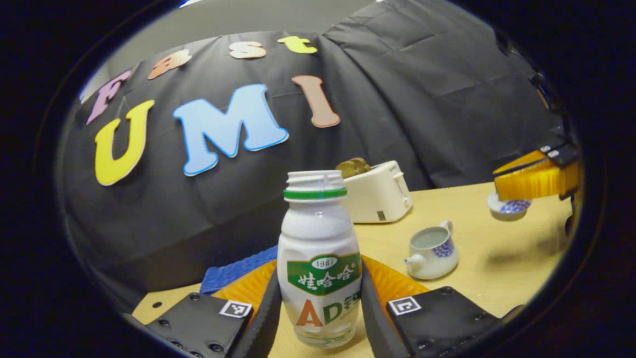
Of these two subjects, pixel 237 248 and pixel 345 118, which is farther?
pixel 345 118

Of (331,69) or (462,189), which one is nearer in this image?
(462,189)

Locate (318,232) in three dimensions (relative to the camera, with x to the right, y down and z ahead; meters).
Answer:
(0.000, 0.033, 0.090)

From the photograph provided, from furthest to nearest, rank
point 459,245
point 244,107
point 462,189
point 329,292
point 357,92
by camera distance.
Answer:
1. point 357,92
2. point 244,107
3. point 462,189
4. point 459,245
5. point 329,292

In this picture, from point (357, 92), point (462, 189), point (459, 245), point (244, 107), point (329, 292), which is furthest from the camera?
point (357, 92)

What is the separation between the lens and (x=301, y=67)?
74.2cm

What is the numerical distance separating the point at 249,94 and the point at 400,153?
661 millimetres

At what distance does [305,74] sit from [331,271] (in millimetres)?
930

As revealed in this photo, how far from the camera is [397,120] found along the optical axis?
0.657m

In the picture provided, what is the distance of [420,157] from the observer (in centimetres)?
62.9

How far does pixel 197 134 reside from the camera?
1.583 ft

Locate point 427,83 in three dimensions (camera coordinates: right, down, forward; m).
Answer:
(0.514, -0.512, 0.595)

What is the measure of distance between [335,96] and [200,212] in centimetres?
81.8

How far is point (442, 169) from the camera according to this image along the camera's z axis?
0.626m

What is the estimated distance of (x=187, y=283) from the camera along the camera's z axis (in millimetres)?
366

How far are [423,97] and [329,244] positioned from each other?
2.724 feet

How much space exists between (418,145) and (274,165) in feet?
1.855

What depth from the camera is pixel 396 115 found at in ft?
2.154

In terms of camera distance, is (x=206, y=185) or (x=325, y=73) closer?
(x=206, y=185)

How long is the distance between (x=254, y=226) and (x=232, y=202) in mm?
113

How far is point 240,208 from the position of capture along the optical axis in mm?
507

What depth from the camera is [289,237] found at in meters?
0.095

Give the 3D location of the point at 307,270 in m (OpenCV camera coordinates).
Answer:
(-0.006, 0.056, 0.084)
